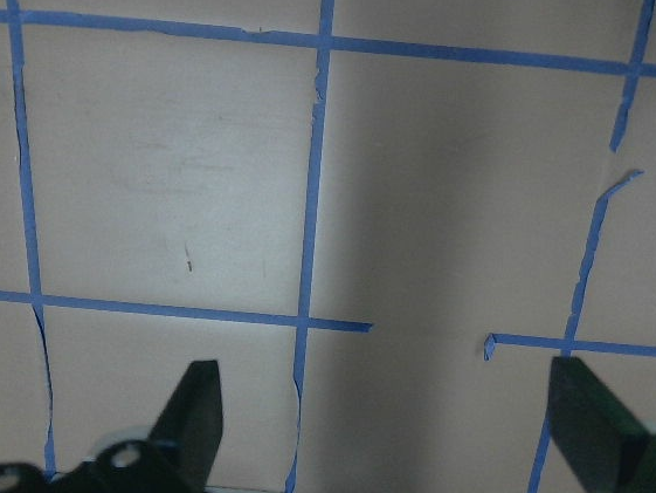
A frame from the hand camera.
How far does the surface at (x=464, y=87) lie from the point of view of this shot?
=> around 42.0 cm
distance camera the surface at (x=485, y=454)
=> around 53.0 cm
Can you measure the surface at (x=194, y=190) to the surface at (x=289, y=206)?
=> around 7.9 cm
